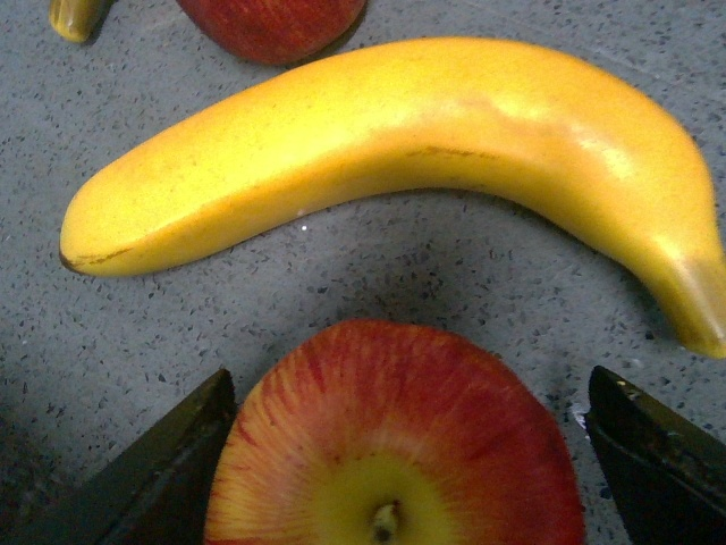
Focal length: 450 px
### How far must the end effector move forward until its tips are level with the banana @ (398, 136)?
4.0 cm.

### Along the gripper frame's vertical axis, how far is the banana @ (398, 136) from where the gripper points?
Up by 4.3 cm.

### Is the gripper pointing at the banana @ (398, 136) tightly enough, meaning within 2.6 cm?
No.

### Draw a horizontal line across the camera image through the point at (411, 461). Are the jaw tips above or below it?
Above.

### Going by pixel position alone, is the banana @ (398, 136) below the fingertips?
No.

